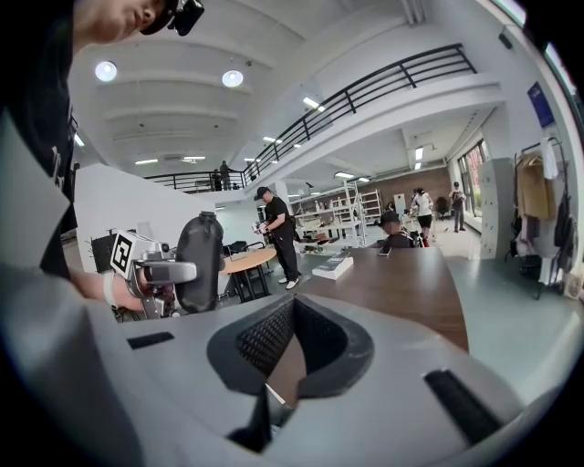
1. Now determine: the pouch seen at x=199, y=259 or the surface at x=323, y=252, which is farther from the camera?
The surface at x=323, y=252.
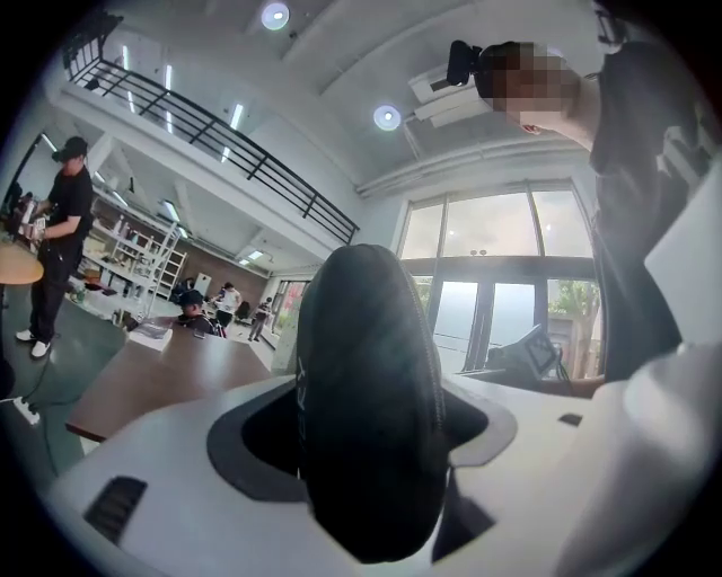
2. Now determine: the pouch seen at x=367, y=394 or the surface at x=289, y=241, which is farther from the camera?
The surface at x=289, y=241.
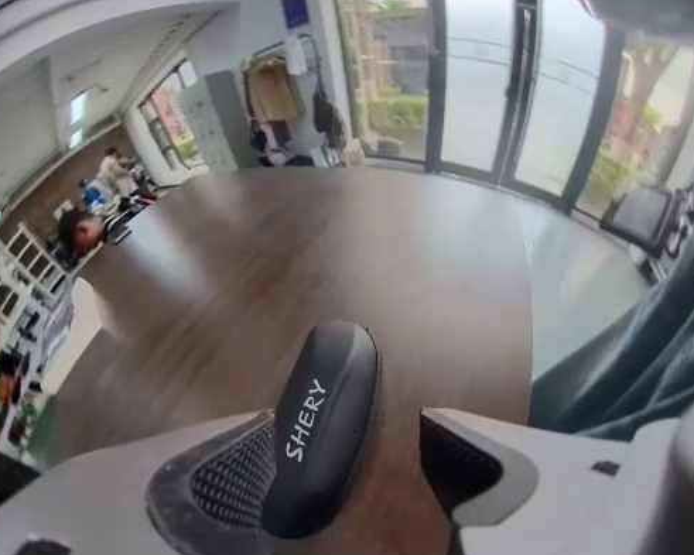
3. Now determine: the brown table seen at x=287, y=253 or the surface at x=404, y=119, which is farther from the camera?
The surface at x=404, y=119.
